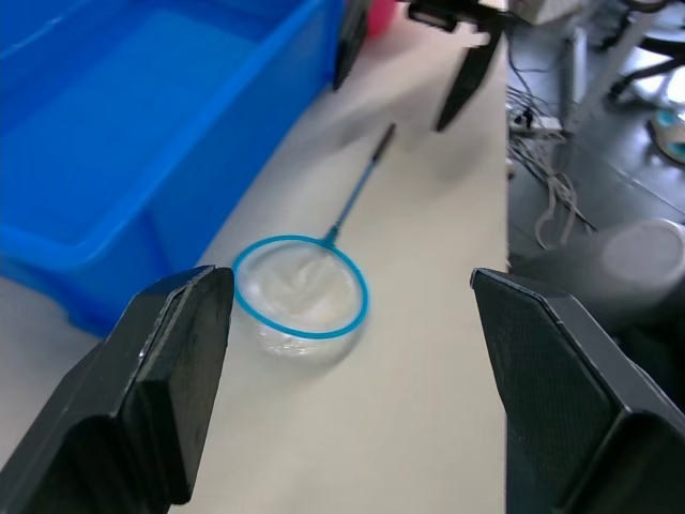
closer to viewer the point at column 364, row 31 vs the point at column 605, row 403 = The point at column 605, row 403.
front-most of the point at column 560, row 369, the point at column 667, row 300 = The point at column 560, row 369.
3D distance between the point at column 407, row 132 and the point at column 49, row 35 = 22 cm.
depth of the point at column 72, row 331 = 18 cm.
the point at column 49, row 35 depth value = 24 cm.
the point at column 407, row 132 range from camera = 29 cm.
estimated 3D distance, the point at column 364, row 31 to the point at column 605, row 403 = 28 cm.
